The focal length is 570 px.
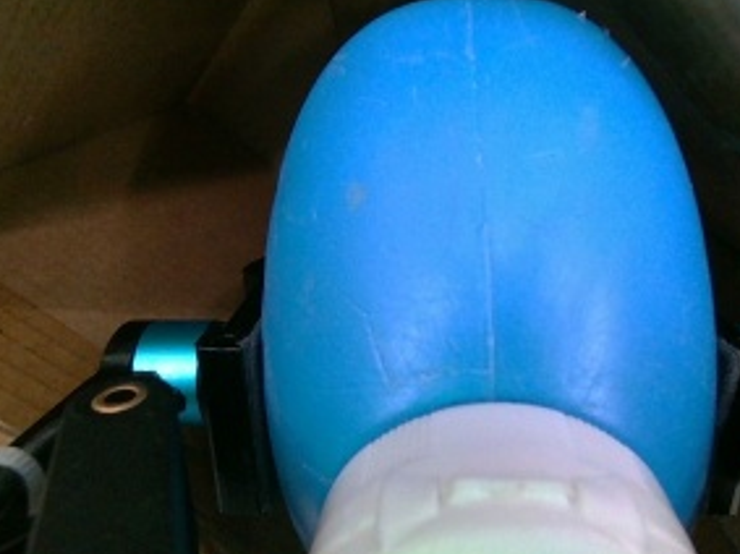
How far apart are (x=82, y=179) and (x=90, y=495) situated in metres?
0.089

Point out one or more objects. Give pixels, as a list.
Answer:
- blue bottle (485, 228)

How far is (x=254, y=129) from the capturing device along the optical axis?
0.224 metres

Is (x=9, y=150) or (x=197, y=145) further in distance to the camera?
(x=197, y=145)

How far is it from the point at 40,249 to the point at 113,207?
27 mm

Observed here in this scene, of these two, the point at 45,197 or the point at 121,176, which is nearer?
the point at 45,197

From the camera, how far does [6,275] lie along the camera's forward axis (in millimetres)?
94

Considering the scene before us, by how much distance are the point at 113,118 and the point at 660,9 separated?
13.2cm

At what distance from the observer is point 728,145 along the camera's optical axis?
0.232 feet

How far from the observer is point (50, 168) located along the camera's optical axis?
123 mm

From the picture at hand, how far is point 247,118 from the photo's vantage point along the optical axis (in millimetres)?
222

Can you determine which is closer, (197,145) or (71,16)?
(71,16)

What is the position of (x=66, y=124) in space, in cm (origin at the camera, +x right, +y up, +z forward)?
(-6.4, 3.2, 12.4)

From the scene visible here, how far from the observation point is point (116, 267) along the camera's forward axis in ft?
0.375

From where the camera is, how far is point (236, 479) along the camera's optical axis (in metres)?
0.083

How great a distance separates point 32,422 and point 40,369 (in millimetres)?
19

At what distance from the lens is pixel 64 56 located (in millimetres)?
104

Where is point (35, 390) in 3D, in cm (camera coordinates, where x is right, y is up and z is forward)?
(-4.4, -1.5, 7.8)
